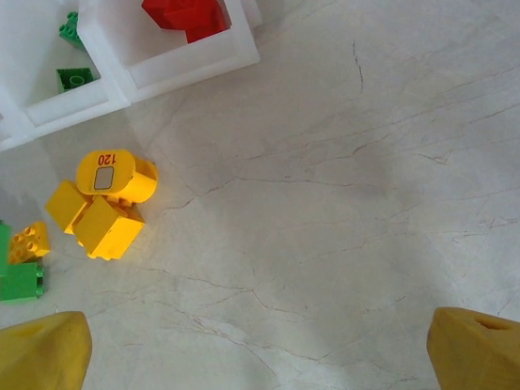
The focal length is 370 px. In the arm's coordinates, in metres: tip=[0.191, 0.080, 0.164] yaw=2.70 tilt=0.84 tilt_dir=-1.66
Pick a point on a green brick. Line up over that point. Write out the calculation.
Green brick: at (22, 286)
Going straight down, the gripper lands at: (349, 317)
Offset right in the picture ≈ -0.279 m
Offset up in the picture ≈ 0.026 m
Picture right, in the arm's axes = (cos(yaw), sin(yaw)) = (cos(2.70), sin(2.70)) = (-0.904, 0.427)
Picture up, in the arm's axes = (-sin(yaw), cos(yaw)) = (-0.427, -0.904)
Move = offset right · picture right + offset up · picture up = -0.279 · (-0.904, 0.427) + 0.026 · (-0.427, -0.904) = (0.241, -0.143) m
Goal = tip + move = (0.191, 0.080) + (0.241, -0.143) = (0.432, -0.063) m
Distance to move = √(0.241² + (-0.143)²) = 0.280 m
Lined up before the move (within 0.02 m)? 0.280 ≥ 0.02, so no
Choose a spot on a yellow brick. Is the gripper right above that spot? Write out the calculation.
Yellow brick: at (107, 227)
Going straight down, the gripper lands at: (349, 317)
Offset right in the picture ≈ -0.174 m
Offset up in the picture ≈ 0.066 m
Picture right, in the arm's axes = (cos(yaw), sin(yaw)) = (cos(2.70), sin(2.70)) = (-0.904, 0.427)
Picture up, in the arm's axes = (-sin(yaw), cos(yaw)) = (-0.427, -0.904)
Move = offset right · picture right + offset up · picture up = -0.174 · (-0.904, 0.427) + 0.066 · (-0.427, -0.904) = (0.129, -0.134) m
Goal = tip + move = (0.191, 0.080) + (0.129, -0.134) = (0.320, -0.054) m
Distance to move = √(0.129² + (-0.134)²) = 0.186 m
Lined up (within 0.02 m)? 0.186 ≥ 0.02, so no
